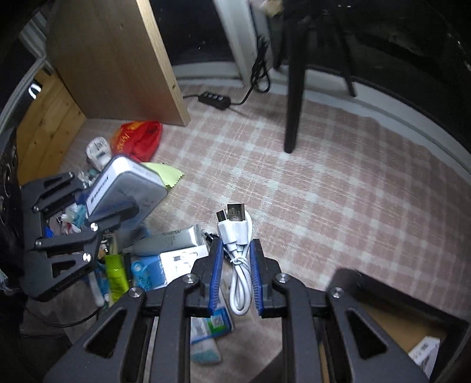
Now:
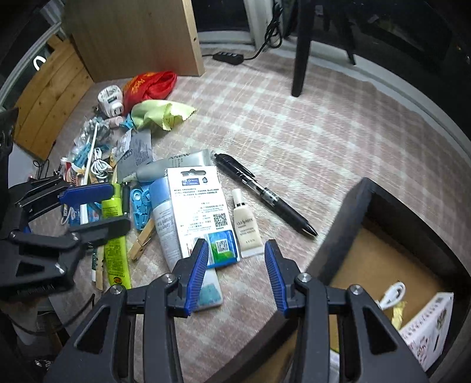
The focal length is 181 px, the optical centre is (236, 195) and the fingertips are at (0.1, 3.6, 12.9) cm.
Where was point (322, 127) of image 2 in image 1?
[317, 192]
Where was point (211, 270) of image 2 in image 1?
[210, 339]
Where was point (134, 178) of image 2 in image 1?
[132, 251]
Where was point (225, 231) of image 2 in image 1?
[219, 308]
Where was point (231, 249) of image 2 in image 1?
[225, 322]
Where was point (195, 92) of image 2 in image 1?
[181, 149]
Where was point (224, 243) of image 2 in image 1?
[219, 319]
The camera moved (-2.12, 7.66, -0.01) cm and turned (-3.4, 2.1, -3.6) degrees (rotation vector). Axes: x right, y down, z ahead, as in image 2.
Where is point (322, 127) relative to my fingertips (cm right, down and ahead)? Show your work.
In image 1: (317, 192)
Lens distortion: too large to triangulate
Depth by eye ≈ 19.6 cm
Right of the camera ≈ 10.8 cm
Down from the camera ≈ -8.6 cm
From the fingertips = (right, down, depth) - fingertips = (10.8, -8.6, 19.6) - (0.1, 3.6, 12.9) = (10.7, -12.2, 6.7) cm
Is that point where the fingertips would close? no
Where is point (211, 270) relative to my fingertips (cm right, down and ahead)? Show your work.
In image 1: (210, 339)
Lens distortion: too large to triangulate
Depth by eye ≈ 15.9 cm
Right of the camera ≈ -2.3 cm
Down from the camera ≈ 7.1 cm
From the fingertips = (right, down, depth) - fingertips = (-2.3, 7.1, 15.9) - (0.1, 3.6, 12.9) = (-2.4, 3.5, 3.0) cm
Is that point where the fingertips would close? no
